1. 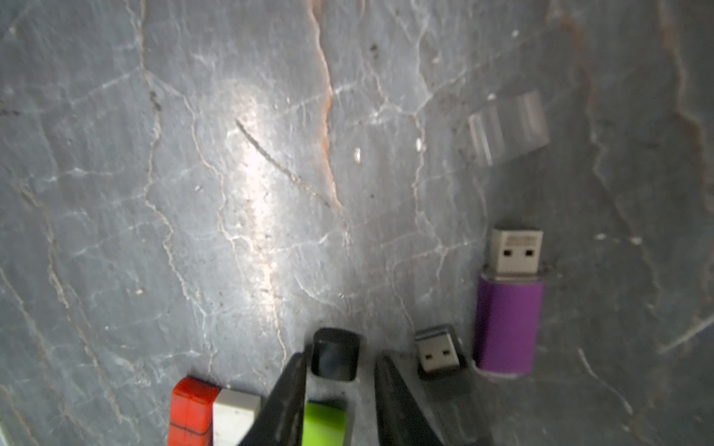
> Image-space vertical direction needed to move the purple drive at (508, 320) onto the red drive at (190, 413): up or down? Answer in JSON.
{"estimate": "down"}
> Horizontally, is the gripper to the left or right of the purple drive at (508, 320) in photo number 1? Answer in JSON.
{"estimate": "left"}
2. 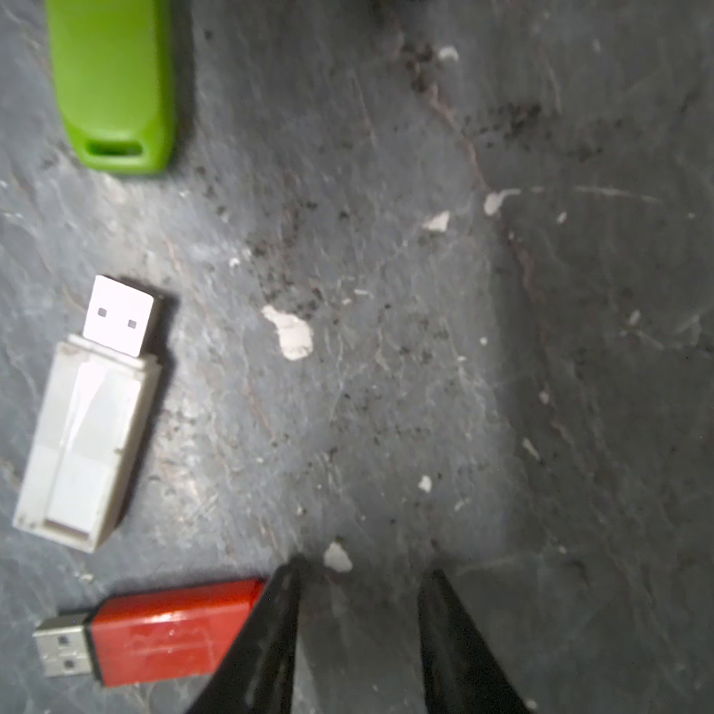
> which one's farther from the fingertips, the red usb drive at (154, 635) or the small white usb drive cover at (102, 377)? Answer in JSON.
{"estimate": "small white usb drive cover"}
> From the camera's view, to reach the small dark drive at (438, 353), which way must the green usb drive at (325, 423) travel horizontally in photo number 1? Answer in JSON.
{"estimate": "right"}
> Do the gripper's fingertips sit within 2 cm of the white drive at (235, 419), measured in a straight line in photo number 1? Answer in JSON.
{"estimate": false}
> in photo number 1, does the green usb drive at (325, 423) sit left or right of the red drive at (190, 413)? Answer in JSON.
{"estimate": "right"}
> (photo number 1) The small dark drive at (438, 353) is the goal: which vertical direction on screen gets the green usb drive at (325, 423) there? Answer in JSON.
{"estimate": "up"}
